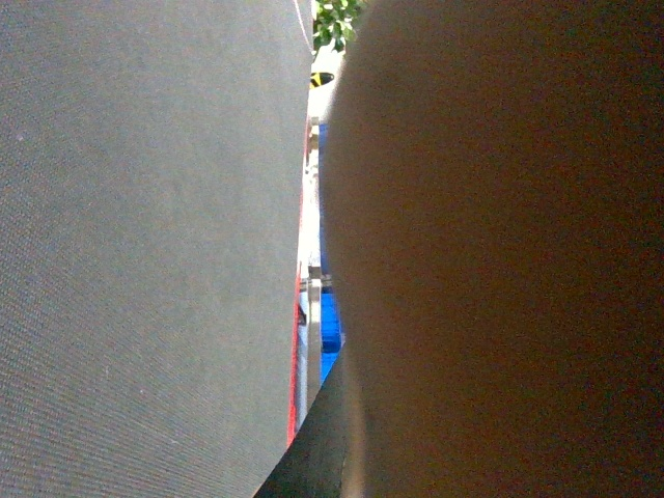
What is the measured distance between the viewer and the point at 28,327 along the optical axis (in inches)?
7.50

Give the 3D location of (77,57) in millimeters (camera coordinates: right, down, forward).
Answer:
(-157, -119, 247)

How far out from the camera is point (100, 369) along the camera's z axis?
0.749 ft

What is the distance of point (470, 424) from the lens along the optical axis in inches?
1.80

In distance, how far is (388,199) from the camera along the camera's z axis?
5.3 cm

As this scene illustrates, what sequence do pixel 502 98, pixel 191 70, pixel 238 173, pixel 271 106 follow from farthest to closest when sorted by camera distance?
pixel 271 106 > pixel 238 173 > pixel 191 70 > pixel 502 98

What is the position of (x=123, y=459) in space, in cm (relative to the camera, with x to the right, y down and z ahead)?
(-12.3, 11.4, 23.6)

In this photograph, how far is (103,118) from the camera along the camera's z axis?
10.29 inches

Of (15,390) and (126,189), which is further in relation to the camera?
(126,189)

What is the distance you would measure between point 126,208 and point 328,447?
0.821ft

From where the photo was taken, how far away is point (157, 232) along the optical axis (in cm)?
30.1

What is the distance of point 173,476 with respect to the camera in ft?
0.913

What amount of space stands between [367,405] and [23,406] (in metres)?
0.193

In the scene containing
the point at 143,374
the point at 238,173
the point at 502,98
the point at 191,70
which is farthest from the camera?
the point at 238,173

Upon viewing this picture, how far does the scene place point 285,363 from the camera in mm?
560

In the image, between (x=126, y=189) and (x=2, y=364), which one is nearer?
(x=2, y=364)

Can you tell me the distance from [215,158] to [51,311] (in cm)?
26.2

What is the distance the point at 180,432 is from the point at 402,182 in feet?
0.980

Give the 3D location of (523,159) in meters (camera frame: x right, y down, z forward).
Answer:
(0.019, -0.010, 0.044)

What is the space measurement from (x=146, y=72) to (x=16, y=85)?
13.2 centimetres

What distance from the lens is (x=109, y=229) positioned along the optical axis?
0.252 metres

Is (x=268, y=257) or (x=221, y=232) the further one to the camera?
(x=268, y=257)

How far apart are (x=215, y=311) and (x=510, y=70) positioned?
1.186 feet
